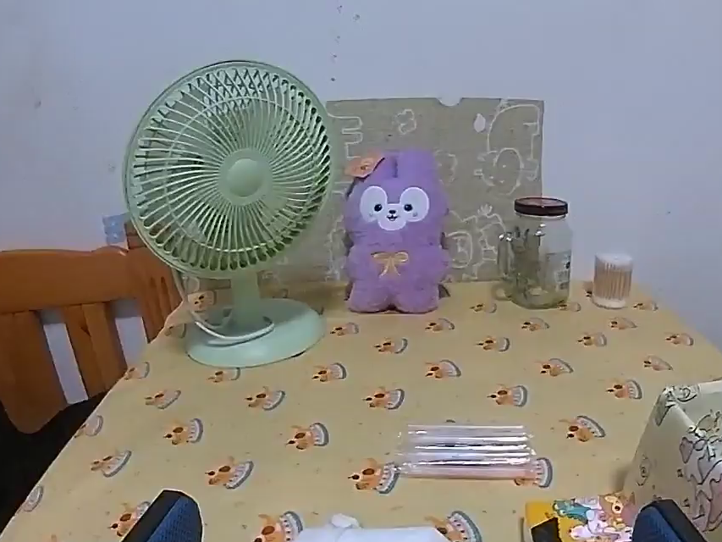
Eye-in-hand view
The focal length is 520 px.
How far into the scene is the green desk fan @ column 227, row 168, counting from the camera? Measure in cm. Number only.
43.7
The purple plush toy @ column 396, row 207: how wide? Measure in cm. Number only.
12.5
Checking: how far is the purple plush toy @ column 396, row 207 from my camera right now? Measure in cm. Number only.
66.9
